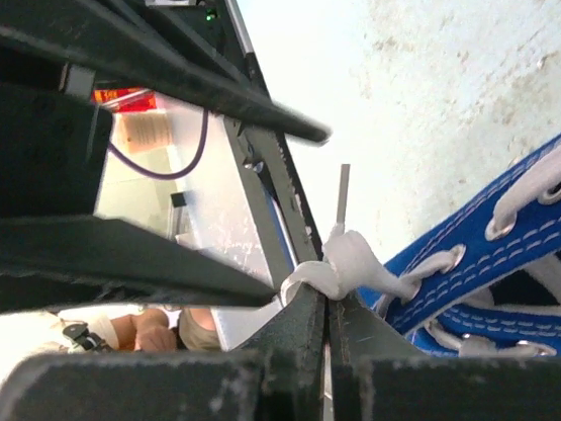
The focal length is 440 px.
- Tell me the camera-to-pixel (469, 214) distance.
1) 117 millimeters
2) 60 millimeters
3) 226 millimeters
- 1
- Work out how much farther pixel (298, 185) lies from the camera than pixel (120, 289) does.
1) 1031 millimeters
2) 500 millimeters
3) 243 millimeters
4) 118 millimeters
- 3
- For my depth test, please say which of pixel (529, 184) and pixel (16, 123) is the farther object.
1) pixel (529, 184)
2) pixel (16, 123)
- 2
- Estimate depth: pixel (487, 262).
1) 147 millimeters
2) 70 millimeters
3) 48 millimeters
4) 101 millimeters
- 4
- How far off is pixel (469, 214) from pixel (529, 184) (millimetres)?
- 24 millimeters
